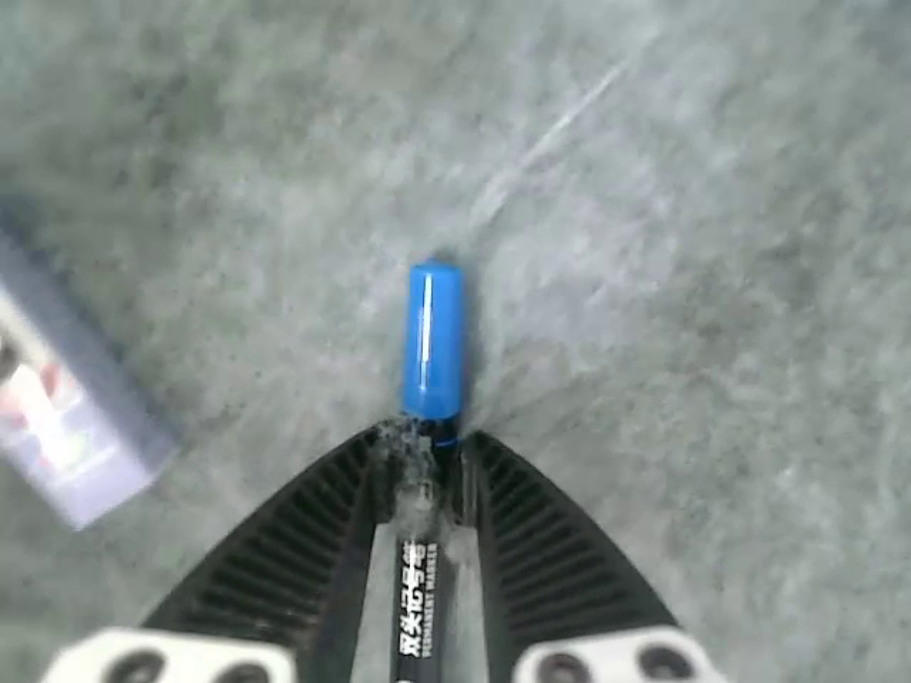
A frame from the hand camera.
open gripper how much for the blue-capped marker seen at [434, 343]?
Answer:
1.2 centimetres
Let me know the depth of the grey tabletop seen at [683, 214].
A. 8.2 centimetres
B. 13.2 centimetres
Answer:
B.
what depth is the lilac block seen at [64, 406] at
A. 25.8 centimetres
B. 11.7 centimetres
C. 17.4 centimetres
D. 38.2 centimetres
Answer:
B.
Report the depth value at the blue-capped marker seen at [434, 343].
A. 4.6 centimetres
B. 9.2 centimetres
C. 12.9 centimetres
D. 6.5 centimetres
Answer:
C.
